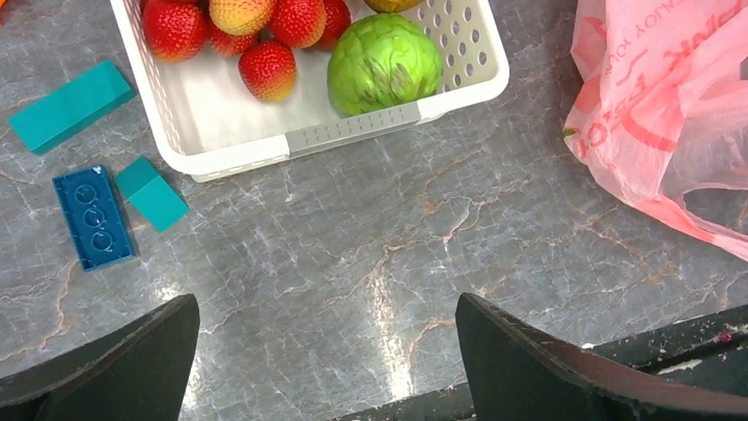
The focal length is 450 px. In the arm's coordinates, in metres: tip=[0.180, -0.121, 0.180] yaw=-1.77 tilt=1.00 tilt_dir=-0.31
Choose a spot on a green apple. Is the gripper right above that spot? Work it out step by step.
Green apple: pixel (383, 63)
Where the gripper would land: (287, 302)
Gap right in the image: about 0.049 m
Gap up in the image: about 0.141 m
Image right, in the arm's axes = (cos(yaw), sin(yaw)) = (cos(-1.77), sin(-1.77)) = (-0.198, -0.980)
Image up, in the arm's axes = (-sin(yaw), cos(yaw)) = (0.980, -0.198)
Move = gap right * image right + gap up * image up = 0.049 * (-0.198, -0.980) + 0.141 * (0.980, -0.198) = (0.128, -0.076) m
Goal = tip + move = (0.180, -0.121) + (0.128, -0.076) = (0.308, -0.197) m
Distance to move = sqrt(0.128^2 + (-0.076)^2) = 0.149 m
Lined up (within 0.02 m)? 0.149 >= 0.02, so no
